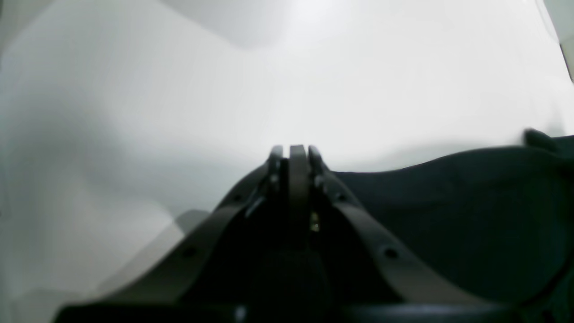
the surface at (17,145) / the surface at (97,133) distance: 51 mm
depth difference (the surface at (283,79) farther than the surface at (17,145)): 77 mm
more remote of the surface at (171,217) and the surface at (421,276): The surface at (171,217)
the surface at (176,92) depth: 214 mm
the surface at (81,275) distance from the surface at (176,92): 155 mm
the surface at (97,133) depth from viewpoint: 188 mm
